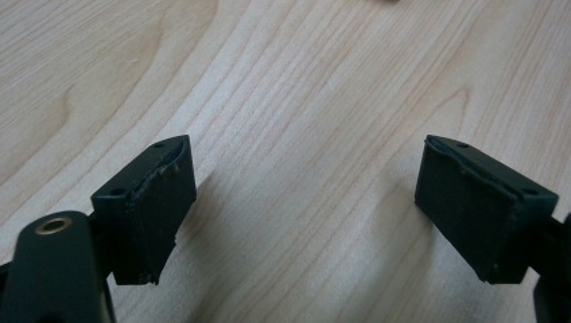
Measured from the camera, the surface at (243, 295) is 8.9 cm away.
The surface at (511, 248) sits 6.1 cm from the camera.
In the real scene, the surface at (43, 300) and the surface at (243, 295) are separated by 5.4 cm, point to point.
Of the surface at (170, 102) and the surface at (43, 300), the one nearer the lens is the surface at (43, 300).
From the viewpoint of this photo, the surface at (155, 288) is 9.0 cm away.
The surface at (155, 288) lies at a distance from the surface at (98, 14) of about 13.1 cm.
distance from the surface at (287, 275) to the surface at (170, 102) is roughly 8.0 cm
